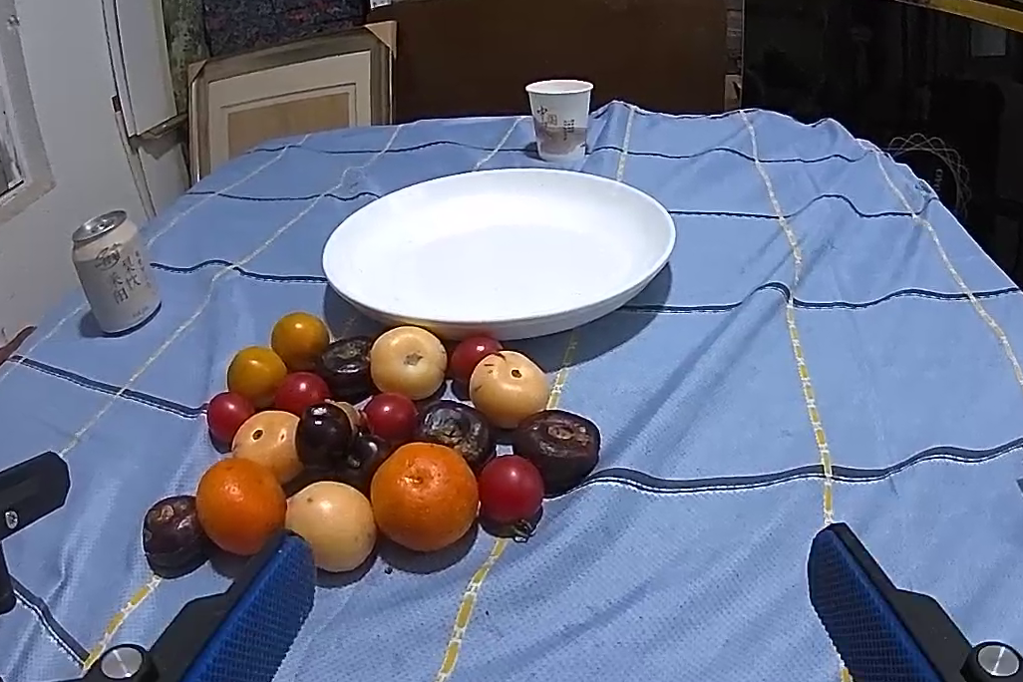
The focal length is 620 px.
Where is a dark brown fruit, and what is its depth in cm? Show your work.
Pixel: (558, 443)
Opposite edges: (536, 414), (585, 477)
Size in pixels = sqrt((585 - 536)**2 + (477 - 414)**2) = 80 px
Actual size ~ 4.0 cm
Distance = focal length * actual size / size in pixels = 620 * 4.0 / 80 = 31.0 cm
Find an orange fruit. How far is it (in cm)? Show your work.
Pixel: (425, 488)
Opposite edges: (379, 467), (471, 525)
Size in pixels = sqrt((471 - 379)**2 + (525 - 467)**2) = 109 px
Actual size ~ 4.6 cm
Distance = focal length * actual size / size in pixels = 620 * 4.6 / 109 = 26.2 cm
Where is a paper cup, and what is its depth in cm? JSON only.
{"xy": [558, 105], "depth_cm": 61.8}
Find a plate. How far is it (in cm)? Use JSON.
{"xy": [509, 253], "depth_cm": 47.0}
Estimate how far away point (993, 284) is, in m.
0.404
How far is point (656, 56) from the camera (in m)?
1.341
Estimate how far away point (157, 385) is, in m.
0.360
